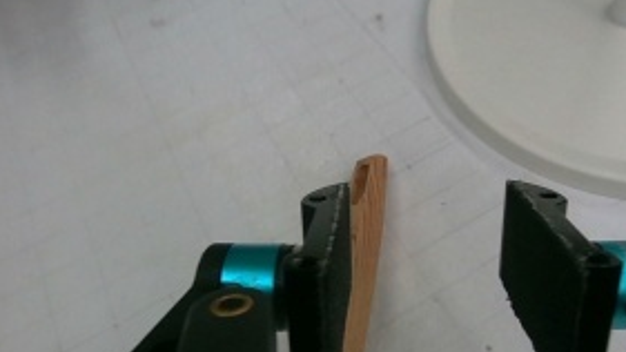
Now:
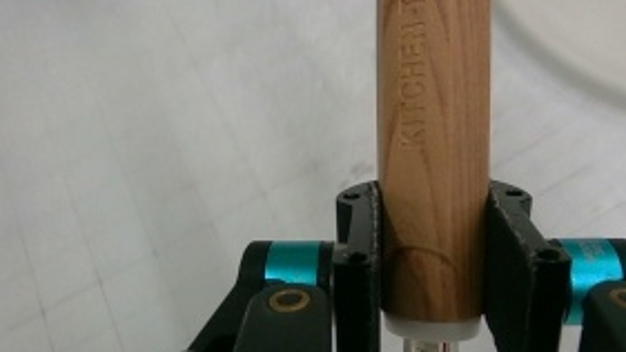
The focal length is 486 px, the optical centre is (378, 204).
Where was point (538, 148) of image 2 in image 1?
[483, 219]
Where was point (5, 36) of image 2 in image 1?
[0, 122]
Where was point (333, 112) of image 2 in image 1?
[292, 188]
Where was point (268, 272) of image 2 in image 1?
on the gripper
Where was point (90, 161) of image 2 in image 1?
[64, 237]
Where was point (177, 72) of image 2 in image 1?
[151, 152]
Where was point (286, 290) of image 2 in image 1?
on the gripper
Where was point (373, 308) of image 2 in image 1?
on the gripper
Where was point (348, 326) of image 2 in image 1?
on the gripper
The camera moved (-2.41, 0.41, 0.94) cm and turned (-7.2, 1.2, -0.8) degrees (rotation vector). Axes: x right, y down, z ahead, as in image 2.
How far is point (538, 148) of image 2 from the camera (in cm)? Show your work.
Match in image 1: (483, 219)
Lens distortion: small
With the camera's turn undone = (483, 219) rotated by (7.2, -1.2, 0.8) degrees = (473, 159)
Shift in x = 473 − 538 = -65 px
Pixels from centre = 473 − 378 = 95 px
Depth = (focal length × move right − pixels from centre × move ahead) ÷ shift = (486 × (-2.41) − 95 × 0.94) ÷ (-65) = (-1171.26 − 89.3) ÷ (-65) = -1260.56 ÷ (-65) = 19.4 cm
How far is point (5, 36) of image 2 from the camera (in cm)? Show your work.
Match in image 1: (0, 122)
Lens distortion: small
With the camera's turn undone = (0, 122) rotated by (7.2, -1.2, 0.8) degrees = (-27, 50)
Shift in x = -27 − 5 = -32 px
Pixels from centre = -27 − 378 = -405 px
Depth = (focal length × move right − pixels from centre × move ahead) ÷ shift = (486 × (-2.41) − (-405) × 0.94) ÷ (-32) = (-1171.26 − (-380.7)) ÷ (-32) = -790.56 ÷ (-32) = 24.7 cm
